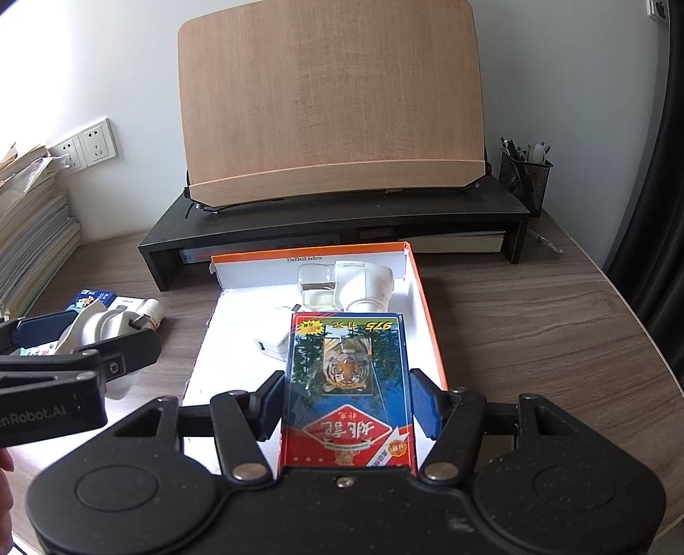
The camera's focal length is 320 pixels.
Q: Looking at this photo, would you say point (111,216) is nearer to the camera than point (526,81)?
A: Nope
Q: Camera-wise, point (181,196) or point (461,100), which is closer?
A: Point (461,100)
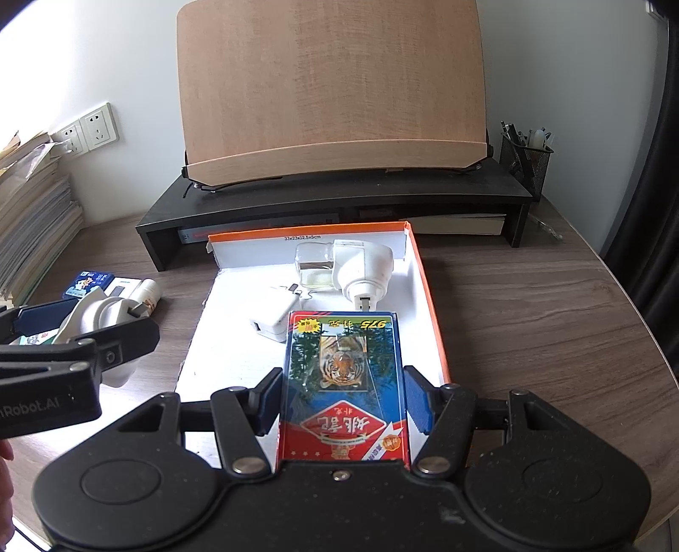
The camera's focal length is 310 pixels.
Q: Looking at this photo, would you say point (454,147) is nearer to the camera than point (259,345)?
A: Nope
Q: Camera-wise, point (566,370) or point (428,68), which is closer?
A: Point (566,370)
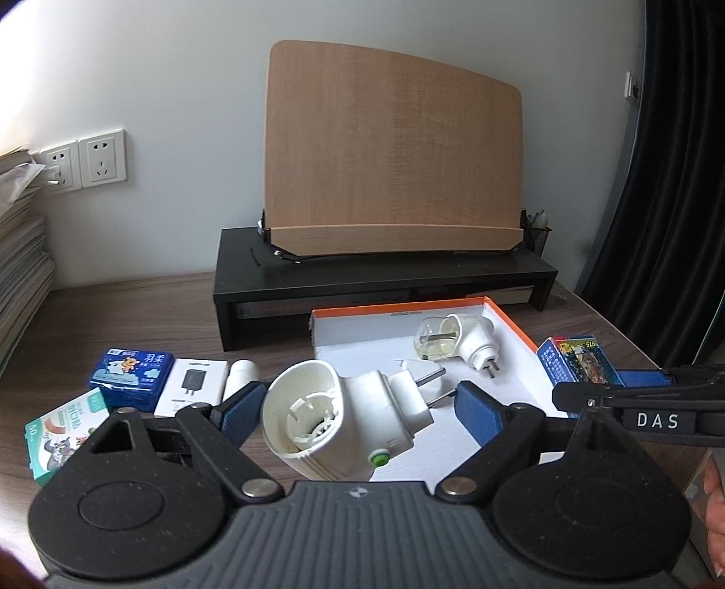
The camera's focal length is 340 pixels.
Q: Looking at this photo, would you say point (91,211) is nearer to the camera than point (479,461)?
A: Nope
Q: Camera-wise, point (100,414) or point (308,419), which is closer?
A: Point (308,419)
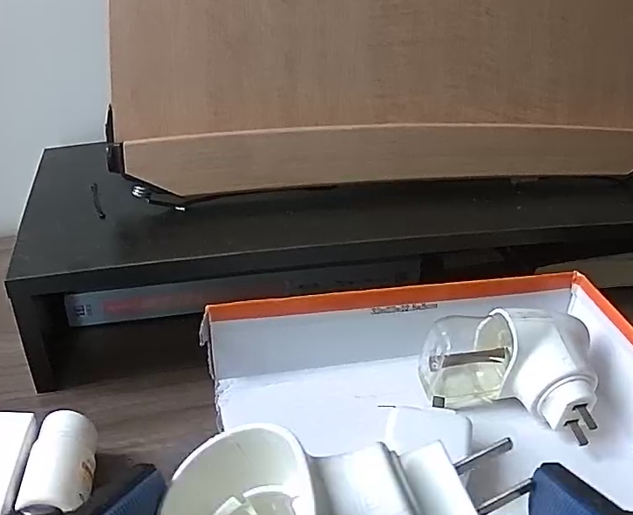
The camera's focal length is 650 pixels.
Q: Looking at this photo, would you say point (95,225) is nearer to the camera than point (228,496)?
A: Nope
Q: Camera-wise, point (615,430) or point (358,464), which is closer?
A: Point (358,464)
